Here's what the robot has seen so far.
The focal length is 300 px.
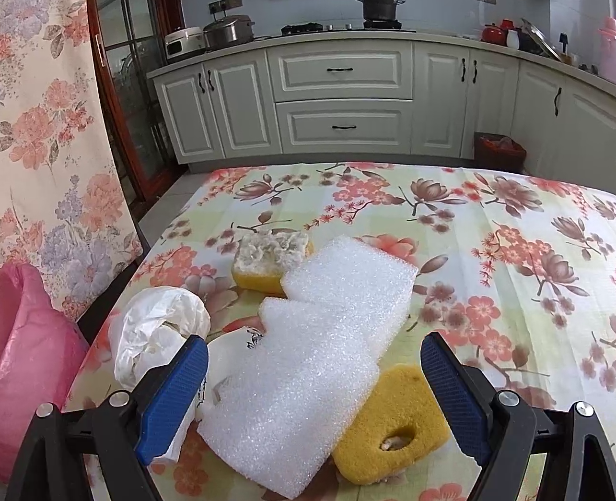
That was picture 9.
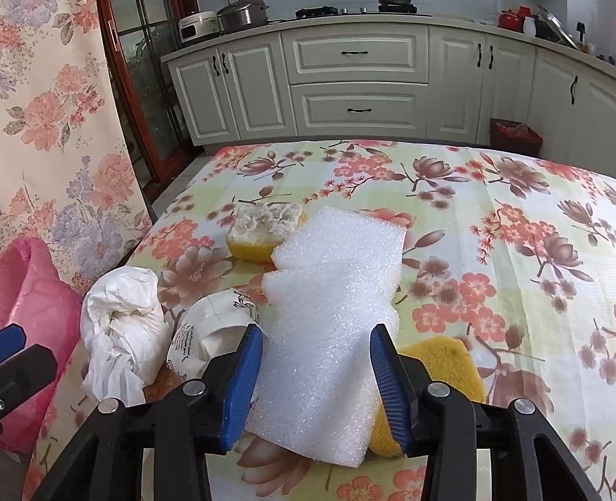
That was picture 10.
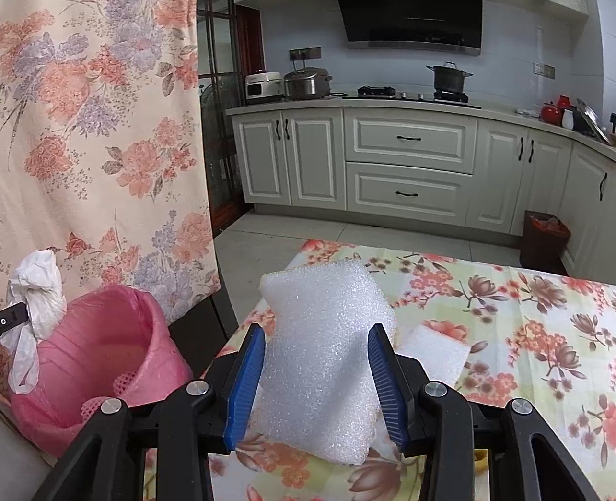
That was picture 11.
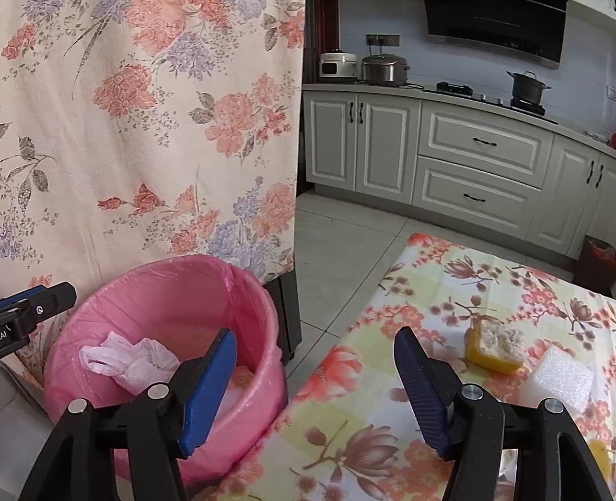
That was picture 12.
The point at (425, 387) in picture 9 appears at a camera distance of 13.7 cm.
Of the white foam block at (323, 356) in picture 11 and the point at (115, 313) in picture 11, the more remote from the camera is the point at (115, 313) in picture 11.
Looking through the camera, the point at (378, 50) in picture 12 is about 173.8 cm away.
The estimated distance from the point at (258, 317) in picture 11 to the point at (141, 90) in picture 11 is 47.6 cm.
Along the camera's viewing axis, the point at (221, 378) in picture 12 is 9.4 cm out.
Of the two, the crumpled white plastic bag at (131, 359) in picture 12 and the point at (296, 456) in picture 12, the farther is the crumpled white plastic bag at (131, 359) in picture 12.
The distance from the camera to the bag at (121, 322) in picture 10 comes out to 16.3 cm.
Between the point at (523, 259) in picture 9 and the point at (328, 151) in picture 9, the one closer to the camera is the point at (523, 259) in picture 9.
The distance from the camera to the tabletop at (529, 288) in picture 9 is 20.4 cm.
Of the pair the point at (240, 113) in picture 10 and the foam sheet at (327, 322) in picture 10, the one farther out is the point at (240, 113) in picture 10.
